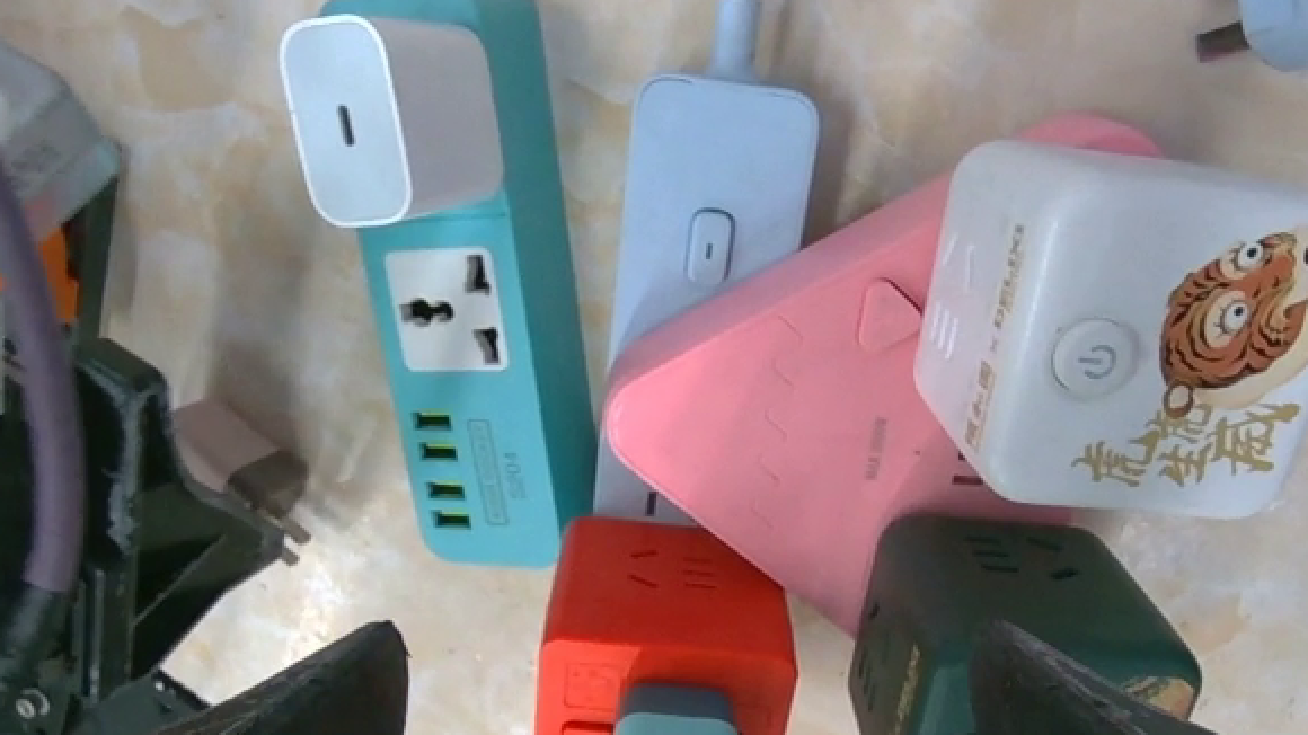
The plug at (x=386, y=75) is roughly 48 mm across.
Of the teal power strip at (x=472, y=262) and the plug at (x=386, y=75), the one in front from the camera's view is the plug.
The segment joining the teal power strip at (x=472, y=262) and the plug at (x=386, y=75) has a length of 64 mm.
